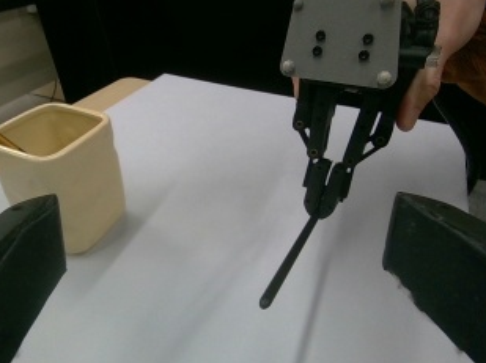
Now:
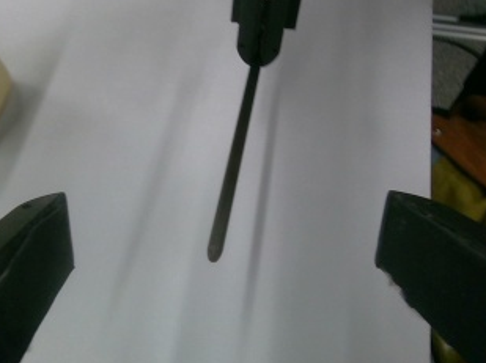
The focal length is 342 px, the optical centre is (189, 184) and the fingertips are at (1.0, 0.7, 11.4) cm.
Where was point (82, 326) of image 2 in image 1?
out of view
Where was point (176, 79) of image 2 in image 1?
[250, 229]
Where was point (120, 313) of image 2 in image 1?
out of view
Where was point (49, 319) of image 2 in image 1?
out of view
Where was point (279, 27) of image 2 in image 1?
[334, 193]
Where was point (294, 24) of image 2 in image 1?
[346, 194]
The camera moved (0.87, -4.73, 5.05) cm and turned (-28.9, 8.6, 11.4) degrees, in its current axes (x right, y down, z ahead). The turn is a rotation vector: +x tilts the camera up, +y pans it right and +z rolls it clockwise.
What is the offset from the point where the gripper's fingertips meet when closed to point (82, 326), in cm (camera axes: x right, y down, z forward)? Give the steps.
Same point in image 1: out of view, so can't triangulate
Depth ≈ 19.8 cm
Right of the camera = (x − centre x) × depth ÷ focal length = (82 − 189) × 19.8 ÷ 342 = -6.2 cm
Down from the camera = (y − centre y) × depth ÷ focal length = (326 − 184) × 19.8 ÷ 342 = 8.2 cm
From the fingertips = (right, down, depth) − fingertips = (-6.2, 8.2, 19.8) − (1.0, 0.7, 11.4) = (-7.2, 7.5, 8.4) cm
Is that point where the fingertips would close? no
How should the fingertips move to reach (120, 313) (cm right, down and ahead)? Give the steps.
Same point in image 1: out of view, so can't triangulate
Depth ≈ 20.0 cm
Right of the camera = (x − centre x) × depth ÷ focal length = (120 − 189) × 20.0 ÷ 342 = -4.0 cm
Down from the camera = (y − centre y) × depth ÷ focal length = (313 − 184) × 20.0 ÷ 342 = 7.5 cm
From the fingertips = (right, down, depth) − fingertips = (-4.0, 7.5, 20.0) − (1.0, 0.7, 11.4) = (-5.0, 6.8, 8.6) cm
Is that point where the fingertips would close? no
